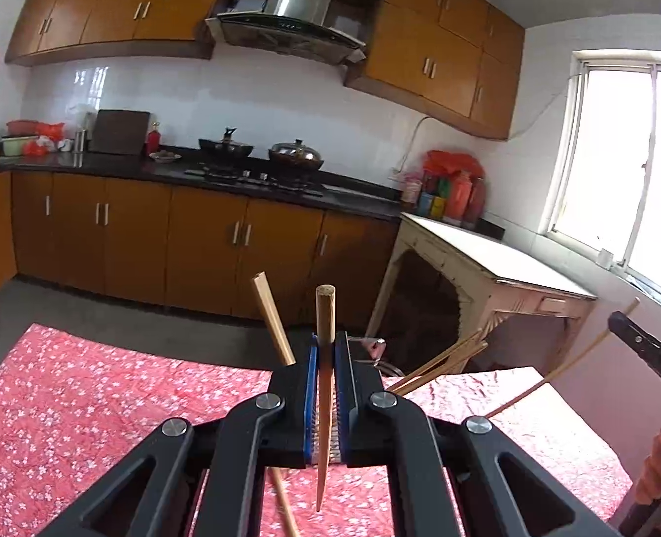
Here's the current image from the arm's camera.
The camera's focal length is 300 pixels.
Query: How far is pixel <429, 268> from the wooden chopstick @ <326, 310>, in cm?
Result: 144.8
Query: Compute the depth of the wooden chopstick @ <326, 310> in camera coordinates. Measure in cm.
Result: 11.2
Query: Check: pixel <419, 324> nearer than 50 cm to camera? Reply YES or NO.
Result: NO.
Query: Between pixel <579, 326> and pixel <582, 190>, what's closest to the camera?
Result: pixel <579, 326>
Query: Tell me the distance from the camera to pixel <521, 423>. Measure in cm.
Result: 47.9
Query: Would you say pixel <517, 405> sits under 90 cm away from the camera? Reply YES or NO.
Result: YES.
Query: How far back from the lens is pixel <179, 274>, in cm?
Result: 139.5
